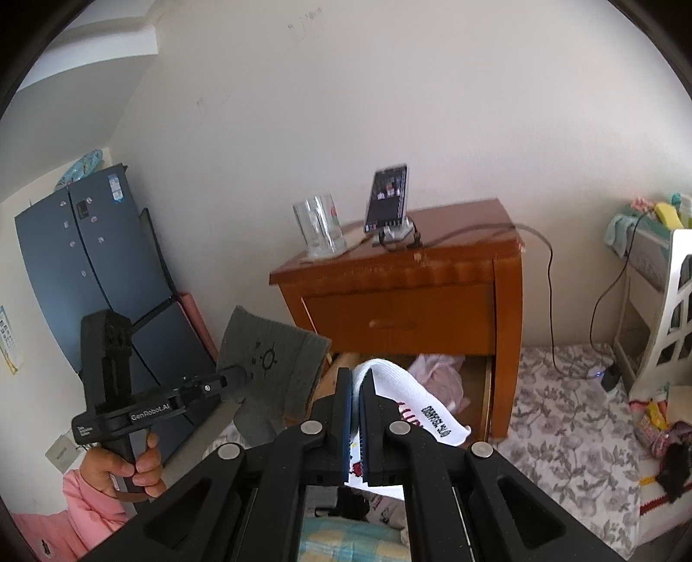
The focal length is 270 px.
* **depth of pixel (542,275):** 25.1 inches
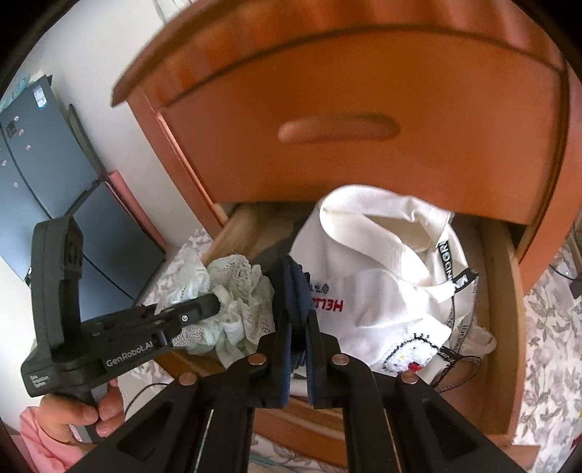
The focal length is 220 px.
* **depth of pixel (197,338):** 6.5 inches
